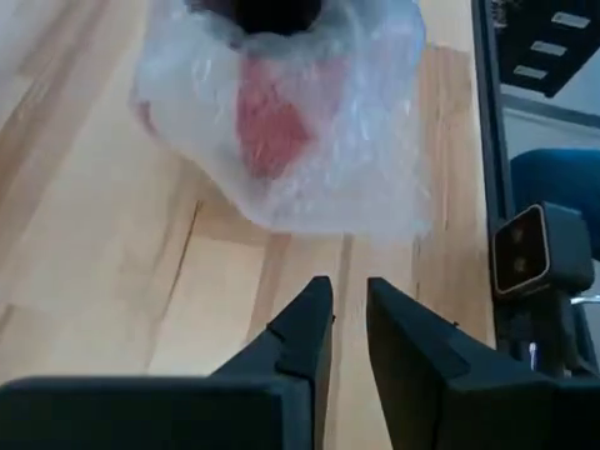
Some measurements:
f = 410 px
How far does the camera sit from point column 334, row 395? Approx. 0.204 metres
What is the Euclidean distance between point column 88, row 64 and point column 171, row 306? Approx. 0.193 metres
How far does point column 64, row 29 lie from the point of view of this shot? Approx. 0.306 metres
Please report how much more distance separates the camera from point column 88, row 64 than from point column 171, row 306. Approx. 0.075 metres
